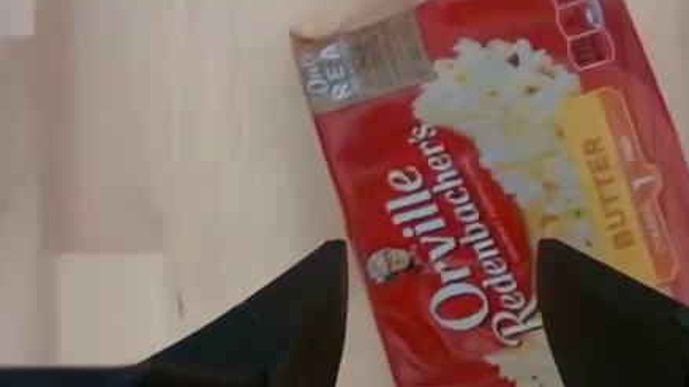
1. Give me the range from the camera to the bag at [498, 120].
a) 0.216m b) 0.312m c) 0.452m d) 0.149m
d) 0.149m
2. Is point [275, 176] farther from the camera than point [446, 5]?
a) Yes b) No
a) Yes
3. How far away does point [602, 248] sit from the point where this was shot?
a) 0.275m b) 0.145m
b) 0.145m
4. Point [305, 218] or point [618, 109]: which one is farther away from the camera?
a) point [305, 218] b) point [618, 109]
a) point [305, 218]
5. I'd like the distance from the camera to point [329, 109].
a) 0.332m b) 0.692m c) 0.160m
c) 0.160m
